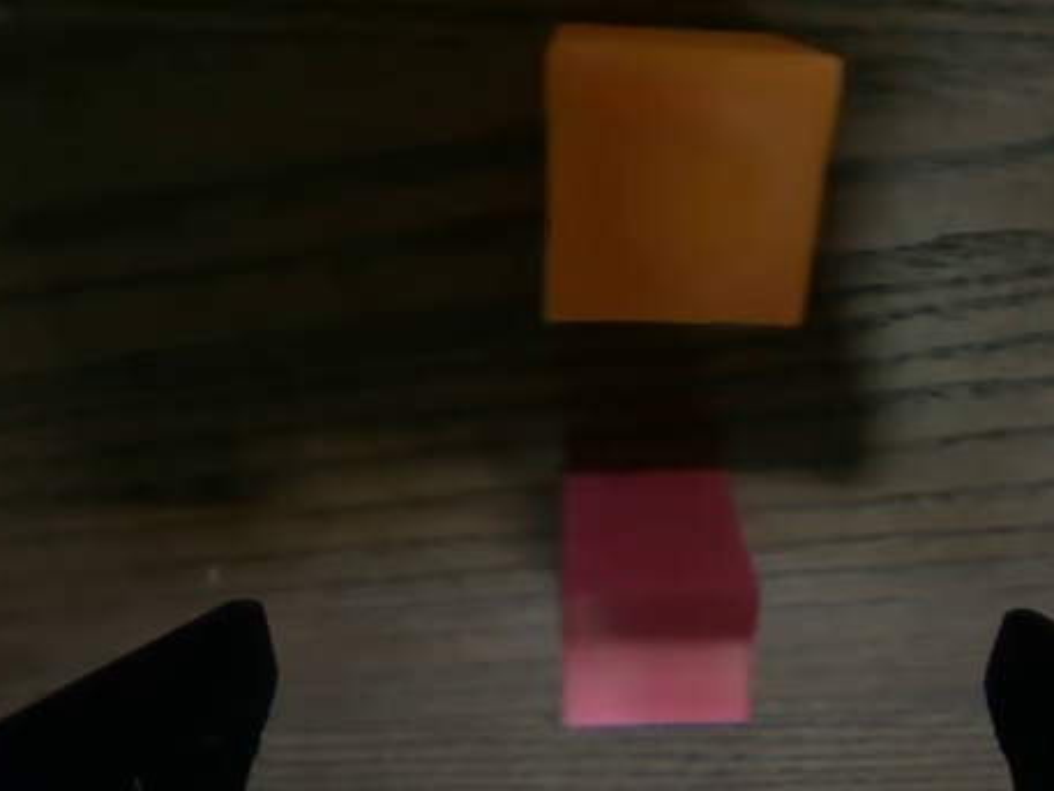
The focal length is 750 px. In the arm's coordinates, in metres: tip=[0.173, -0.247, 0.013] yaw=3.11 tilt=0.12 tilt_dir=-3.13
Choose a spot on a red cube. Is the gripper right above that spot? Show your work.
Red cube: pixel (658, 626)
Spot straight below the gripper: (621, 654)
Offset right in the picture: about 0.004 m
Offset up in the picture: about 0.006 m
Picture right, in the arm's axes = (cos(yaw), sin(yaw)) = (cos(3.11), sin(3.11)) = (-1.000, 0.032)
Picture up, in the arm's axes = (-sin(yaw), cos(yaw)) = (-0.032, -1.000)
Move = offset right * picture right + offset up * picture up = 0.004 * (-1.000, 0.032) + 0.006 * (-0.032, -1.000) = (-0.004, -0.006) m
New position = tip + move = (0.173, -0.247) + (-0.004, -0.006) = (0.169, -0.253) m
Length of the move = sqrt((-0.004)^2 + (-0.006)^2) = 0.007 m
Lined up (within 0.02 m)? 0.007 < 0.02, so yes
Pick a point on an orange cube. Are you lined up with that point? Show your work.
Orange cube: pixel (688, 174)
Spot straight below the gripper: (621, 654)
Offset right in the picture: about 0.007 m
Offset up in the picture: about 0.061 m
Picture right, in the arm's axes = (cos(yaw), sin(yaw)) = (cos(3.11), sin(3.11)) = (-1.000, 0.032)
Picture up, in the arm's axes = (-sin(yaw), cos(yaw)) = (-0.032, -1.000)
Move = offset right * picture right + offset up * picture up = 0.007 * (-1.000, 0.032) + 0.061 * (-0.032, -1.000) = (-0.009, -0.061) m
New position = tip + move = (0.173, -0.247) + (-0.009, -0.061) = (0.164, -0.308) m
Length of the move = sqrt((-0.009)^2 + (-0.061)^2) = 0.062 m
Lined up (within 0.02 m)? 0.062 >= 0.02, so no
